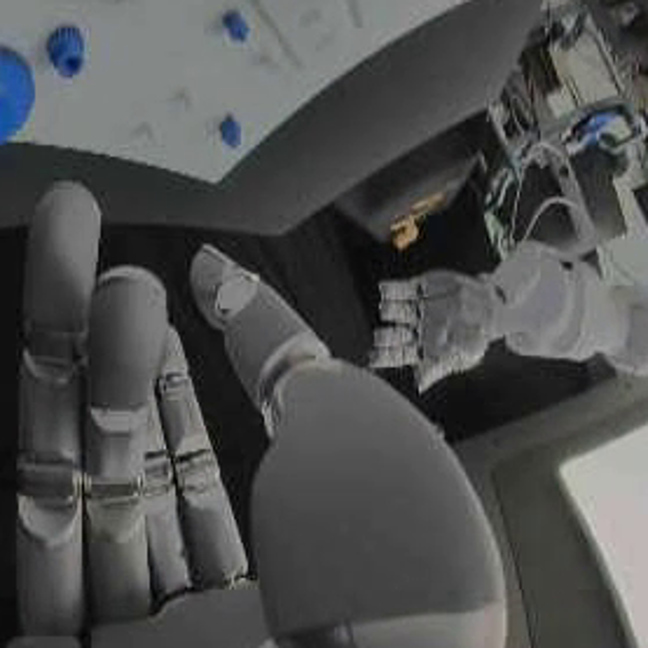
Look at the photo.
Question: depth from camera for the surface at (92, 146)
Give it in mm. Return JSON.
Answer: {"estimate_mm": 200}

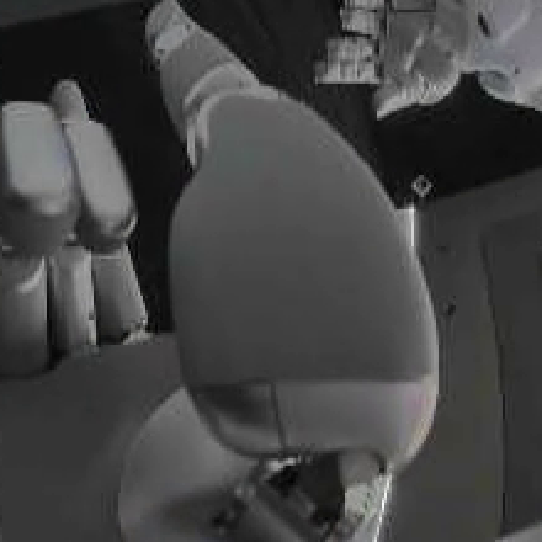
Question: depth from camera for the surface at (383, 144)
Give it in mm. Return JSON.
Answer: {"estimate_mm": 2894}

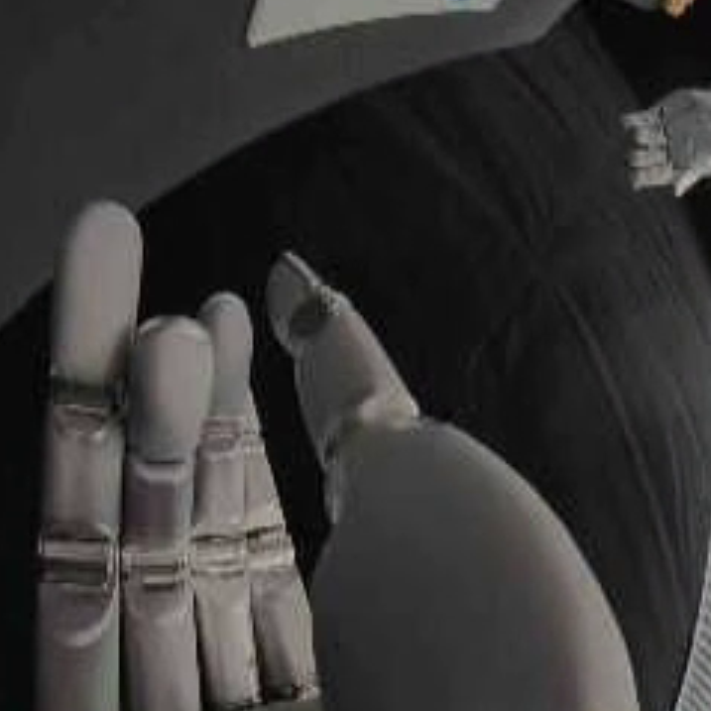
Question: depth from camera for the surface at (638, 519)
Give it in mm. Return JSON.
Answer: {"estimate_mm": 1009}

